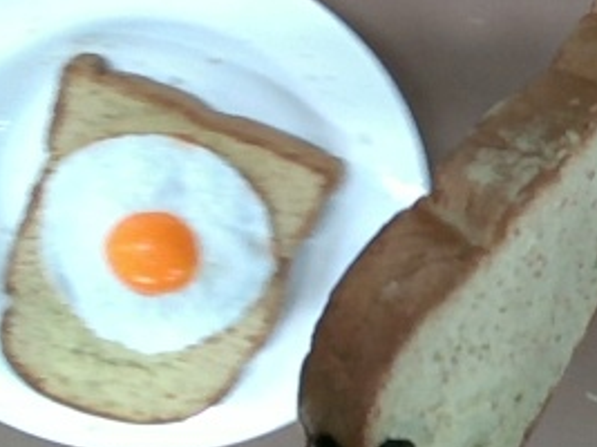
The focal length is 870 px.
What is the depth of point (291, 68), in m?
0.335
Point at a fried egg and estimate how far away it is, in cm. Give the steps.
Pixel: (157, 235)
Edges: (55, 287), (253, 188)
Size in the image = sqrt((253 - 55)^2 + (287 - 188)^2) = 221 px
Actual size ≈ 8.9 cm
Distance from the camera = focal length * actual size / size in the image = 870 * 8.9 / 221 = 35.0 cm
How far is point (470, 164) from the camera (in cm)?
16.0
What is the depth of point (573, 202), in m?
0.171
